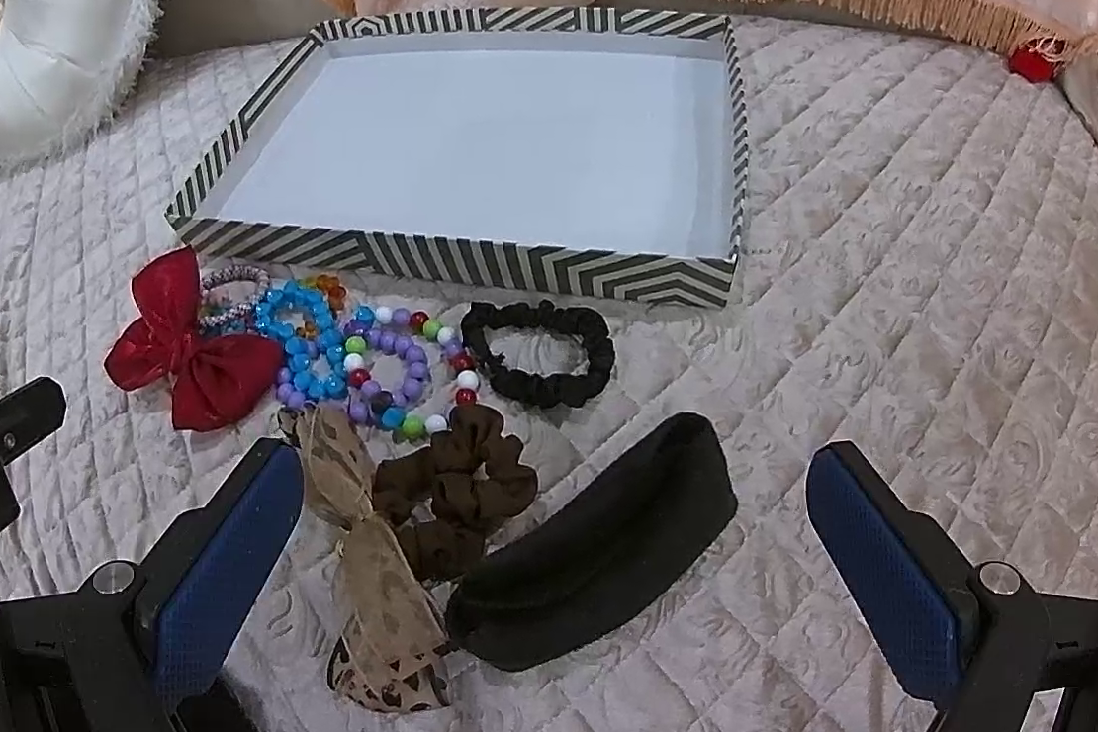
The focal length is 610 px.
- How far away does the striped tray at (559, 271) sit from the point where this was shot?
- ~27.9 cm
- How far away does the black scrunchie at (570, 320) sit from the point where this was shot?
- ~27.7 cm
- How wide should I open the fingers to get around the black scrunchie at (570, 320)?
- ~6.1 cm
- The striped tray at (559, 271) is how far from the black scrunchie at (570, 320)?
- ~2.3 cm
